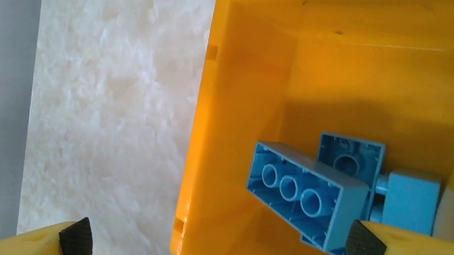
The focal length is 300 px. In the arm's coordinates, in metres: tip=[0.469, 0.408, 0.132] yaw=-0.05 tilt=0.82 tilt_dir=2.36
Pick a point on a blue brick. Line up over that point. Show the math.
Blue brick: at (323, 199)
Spot straight below the gripper: (305, 200)
Error right in the image ≈ 0.010 m
Error up in the image ≈ 0.000 m
Image right, in the arm's axes = (cos(yaw), sin(yaw)) = (cos(-0.05), sin(-0.05)) = (0.999, -0.050)
Image up, in the arm's axes = (-sin(yaw), cos(yaw)) = (0.050, 0.999)
Move = error right * image right + error up * image up = 0.010 * (0.999, -0.050) + 0.000 * (0.050, 0.999) = (0.010, -0.001) m
Goal = tip + move = (0.469, 0.408) + (0.010, -0.001) = (0.479, 0.407) m
Distance to move = sqrt(0.010^2 + (-0.001)^2) = 0.010 m
Lined up to begin with (within 0.02 m)? 0.010 < 0.02, so yes
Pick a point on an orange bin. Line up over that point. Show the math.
Orange bin: at (350, 53)
Spot straight below the gripper: (305, 200)
Error right in the image ≈ 0.014 m
Error up in the image ≈ 0.081 m
Image right, in the arm's axes = (cos(yaw), sin(yaw)) = (cos(-0.05), sin(-0.05)) = (0.999, -0.050)
Image up, in the arm's axes = (-sin(yaw), cos(yaw)) = (0.050, 0.999)
Move = error right * image right + error up * image up = 0.014 * (0.999, -0.050) + 0.081 * (0.050, 0.999) = (0.018, 0.080) m
Goal = tip + move = (0.469, 0.408) + (0.018, 0.080) = (0.487, 0.488) m
Distance to move = sqrt(0.018^2 + 0.080^2) = 0.082 m
Lined up to begin with (within 0.02 m)? 0.082 >= 0.02, so no
